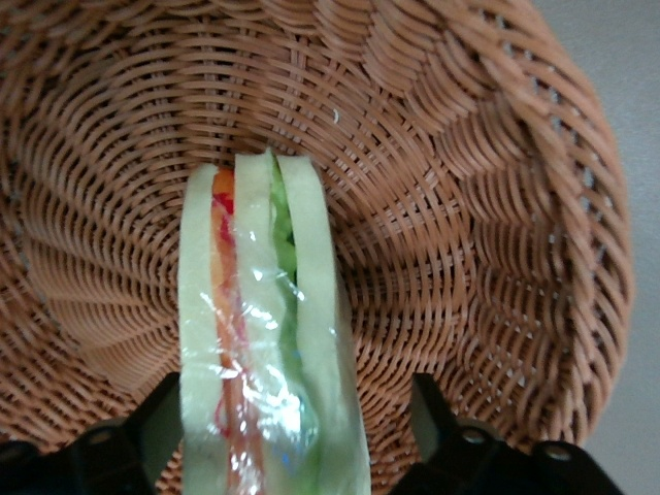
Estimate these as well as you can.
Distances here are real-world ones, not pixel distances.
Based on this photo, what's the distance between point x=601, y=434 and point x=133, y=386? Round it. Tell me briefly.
26 centimeters or so.
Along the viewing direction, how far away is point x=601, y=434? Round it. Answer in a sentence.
The camera is 21 centimeters from point x=601, y=434.
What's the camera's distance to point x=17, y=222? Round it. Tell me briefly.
Close to 19 centimeters.
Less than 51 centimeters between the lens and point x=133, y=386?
Yes
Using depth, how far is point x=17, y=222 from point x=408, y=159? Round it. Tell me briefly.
approx 18 centimeters
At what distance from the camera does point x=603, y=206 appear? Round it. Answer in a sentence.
Point x=603, y=206 sits about 11 centimeters away.
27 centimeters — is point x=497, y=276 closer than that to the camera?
Yes
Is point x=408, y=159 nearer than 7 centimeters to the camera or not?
No
